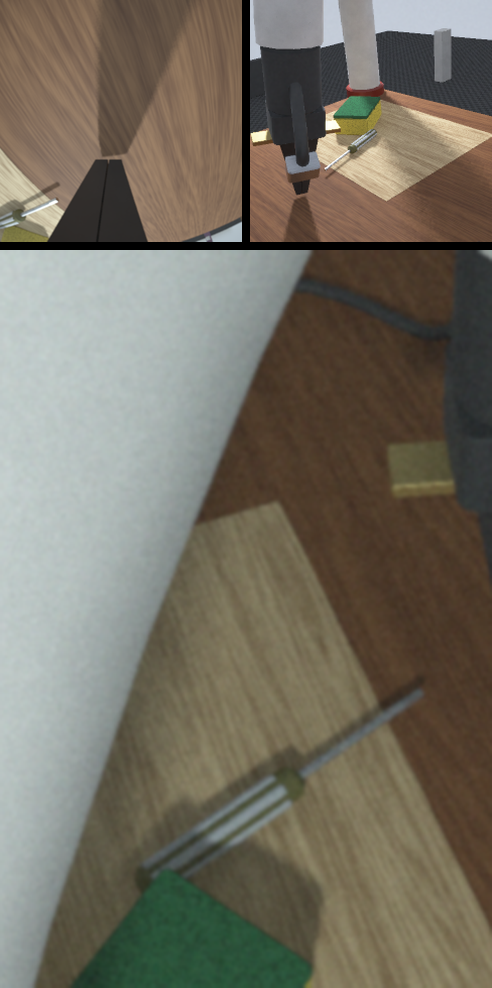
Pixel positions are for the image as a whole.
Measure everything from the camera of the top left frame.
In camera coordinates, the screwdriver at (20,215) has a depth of 5.4 inches.
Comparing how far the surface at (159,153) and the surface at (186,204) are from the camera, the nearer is the surface at (159,153).
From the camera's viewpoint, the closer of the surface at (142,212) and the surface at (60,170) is the surface at (60,170).
